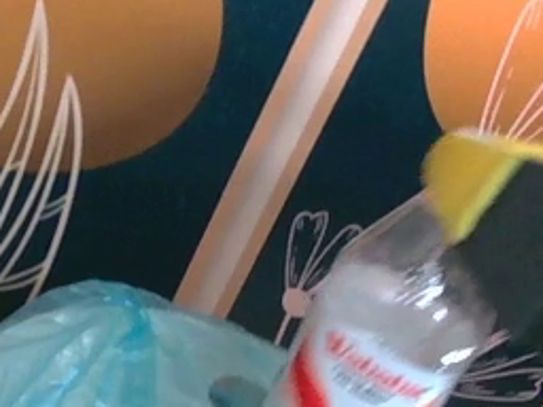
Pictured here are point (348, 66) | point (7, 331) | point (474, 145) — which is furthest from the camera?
point (348, 66)

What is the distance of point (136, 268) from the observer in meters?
0.585

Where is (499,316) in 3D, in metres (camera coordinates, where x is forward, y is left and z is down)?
(0.252, -0.069, 0.035)

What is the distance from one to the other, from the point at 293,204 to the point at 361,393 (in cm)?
29.5

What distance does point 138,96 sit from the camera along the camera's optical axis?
1.744 ft

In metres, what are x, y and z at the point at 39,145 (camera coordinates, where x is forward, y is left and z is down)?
(0.533, 0.146, -0.036)

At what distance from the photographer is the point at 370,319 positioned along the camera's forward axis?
294 mm

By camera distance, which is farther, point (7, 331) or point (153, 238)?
point (153, 238)

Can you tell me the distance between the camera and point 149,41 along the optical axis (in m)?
0.518

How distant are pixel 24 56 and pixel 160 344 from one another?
0.621ft

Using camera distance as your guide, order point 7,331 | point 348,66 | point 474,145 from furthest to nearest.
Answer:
point 348,66 > point 7,331 > point 474,145

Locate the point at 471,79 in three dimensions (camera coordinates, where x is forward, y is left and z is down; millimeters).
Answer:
(572, -135, -83)

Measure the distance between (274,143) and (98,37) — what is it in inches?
5.19

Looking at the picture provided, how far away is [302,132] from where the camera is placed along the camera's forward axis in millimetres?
565

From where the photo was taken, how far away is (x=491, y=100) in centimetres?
58.2

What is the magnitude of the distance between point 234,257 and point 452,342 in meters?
0.320

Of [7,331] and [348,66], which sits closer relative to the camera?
[7,331]

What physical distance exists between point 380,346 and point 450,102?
12.51 inches

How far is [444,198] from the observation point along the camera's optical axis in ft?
0.883

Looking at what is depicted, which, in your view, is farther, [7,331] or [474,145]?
[7,331]

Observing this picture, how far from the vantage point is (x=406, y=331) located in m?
0.289

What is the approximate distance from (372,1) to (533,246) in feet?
1.047

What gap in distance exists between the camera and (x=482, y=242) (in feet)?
0.840
